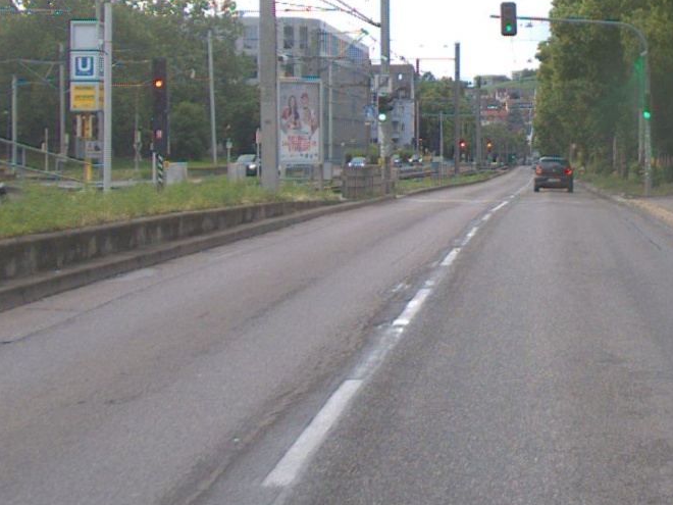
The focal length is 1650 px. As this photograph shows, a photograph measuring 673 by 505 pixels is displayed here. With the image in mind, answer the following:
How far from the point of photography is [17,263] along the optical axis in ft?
51.1

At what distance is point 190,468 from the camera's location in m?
7.71

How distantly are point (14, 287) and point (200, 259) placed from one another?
19.6ft

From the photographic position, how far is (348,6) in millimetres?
54146

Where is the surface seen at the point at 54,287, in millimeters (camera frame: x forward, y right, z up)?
(15496, -2508, -282)

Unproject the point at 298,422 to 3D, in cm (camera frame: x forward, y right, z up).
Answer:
(893, -19, -85)

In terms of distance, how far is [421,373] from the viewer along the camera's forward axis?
1060 cm

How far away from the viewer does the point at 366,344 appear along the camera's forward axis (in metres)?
12.0

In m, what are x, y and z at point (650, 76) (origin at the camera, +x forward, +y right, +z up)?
(52.64, 10.14, 5.43)

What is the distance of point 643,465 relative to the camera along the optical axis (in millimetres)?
7617

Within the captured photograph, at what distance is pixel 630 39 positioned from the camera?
57.0 metres

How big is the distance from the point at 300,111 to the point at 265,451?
30.3 metres

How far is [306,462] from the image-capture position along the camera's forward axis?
7845 millimetres

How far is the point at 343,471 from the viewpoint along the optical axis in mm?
7559
